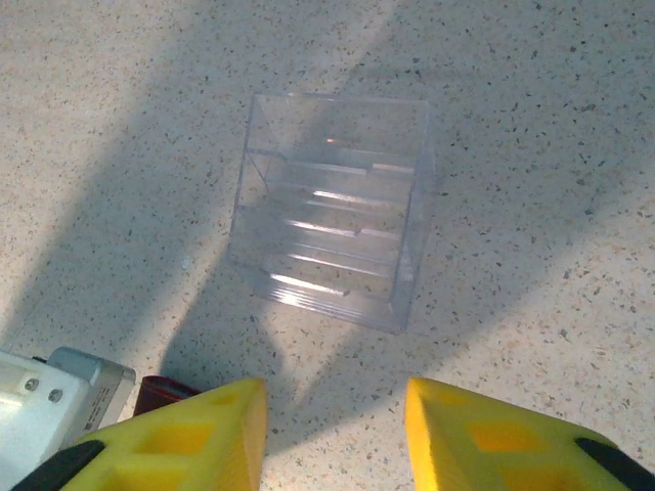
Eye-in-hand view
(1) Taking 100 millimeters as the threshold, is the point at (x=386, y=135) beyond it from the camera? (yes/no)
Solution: yes
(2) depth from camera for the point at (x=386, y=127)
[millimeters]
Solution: 266 millimeters
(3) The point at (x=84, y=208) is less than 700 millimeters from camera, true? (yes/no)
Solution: yes
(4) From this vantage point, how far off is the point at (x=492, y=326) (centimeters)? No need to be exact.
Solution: 22 centimeters
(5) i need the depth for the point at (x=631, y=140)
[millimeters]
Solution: 216 millimeters
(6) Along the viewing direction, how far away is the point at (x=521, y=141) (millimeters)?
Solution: 236 millimeters
